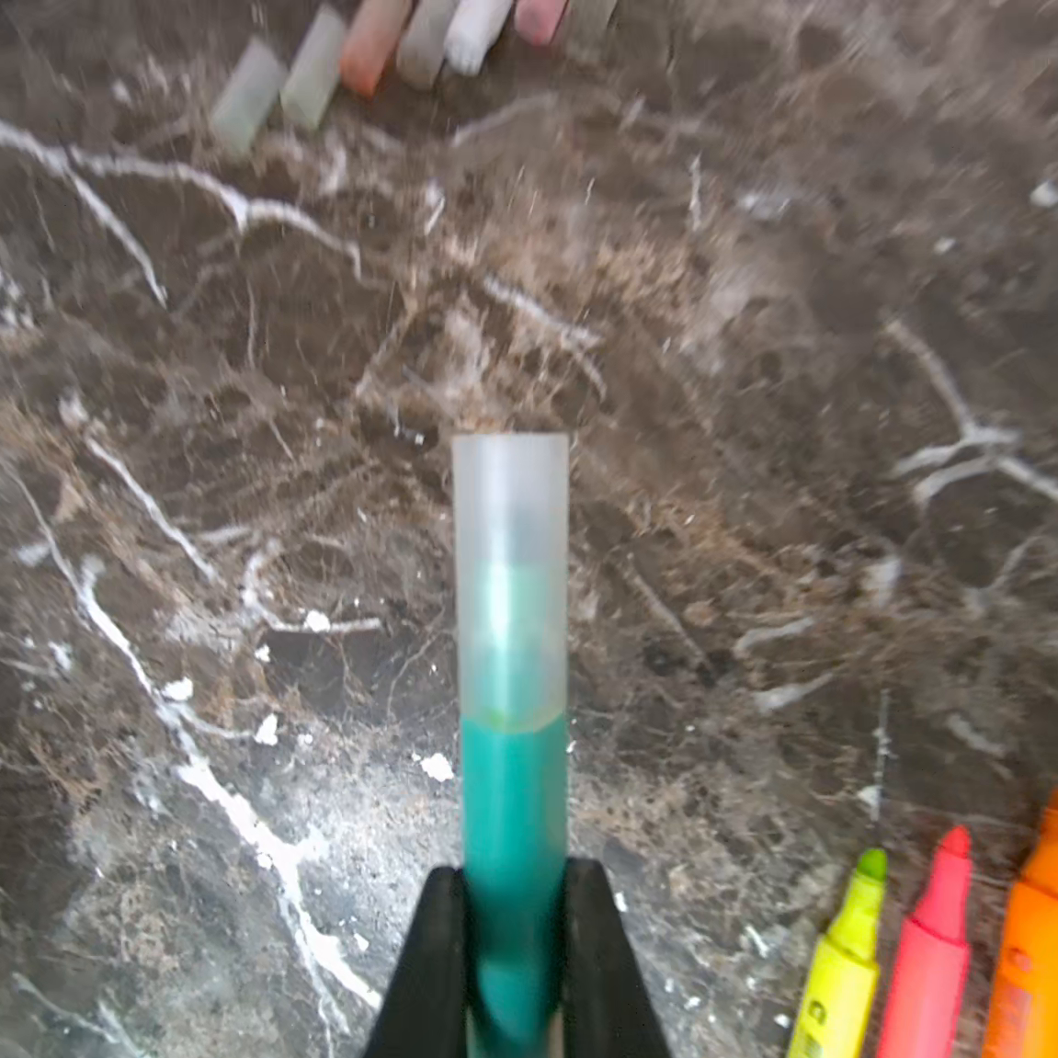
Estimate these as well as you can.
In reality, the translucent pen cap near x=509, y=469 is 14 mm wide.
